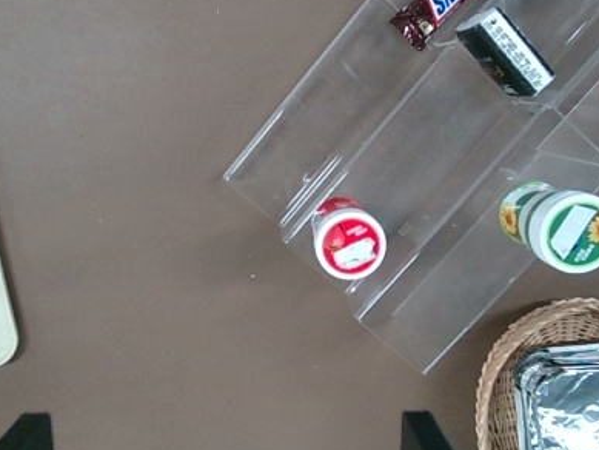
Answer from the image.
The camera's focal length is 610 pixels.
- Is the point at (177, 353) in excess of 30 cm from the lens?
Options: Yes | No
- Yes
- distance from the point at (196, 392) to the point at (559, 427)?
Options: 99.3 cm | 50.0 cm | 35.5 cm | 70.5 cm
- 35.5 cm
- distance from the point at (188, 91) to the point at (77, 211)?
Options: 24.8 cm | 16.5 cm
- 16.5 cm
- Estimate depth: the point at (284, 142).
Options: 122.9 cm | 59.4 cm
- 59.4 cm
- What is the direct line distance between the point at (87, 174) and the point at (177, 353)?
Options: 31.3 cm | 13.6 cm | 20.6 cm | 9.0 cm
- 20.6 cm
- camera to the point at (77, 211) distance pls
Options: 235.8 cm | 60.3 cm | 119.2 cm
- 60.3 cm
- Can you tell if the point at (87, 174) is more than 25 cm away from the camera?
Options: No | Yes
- Yes
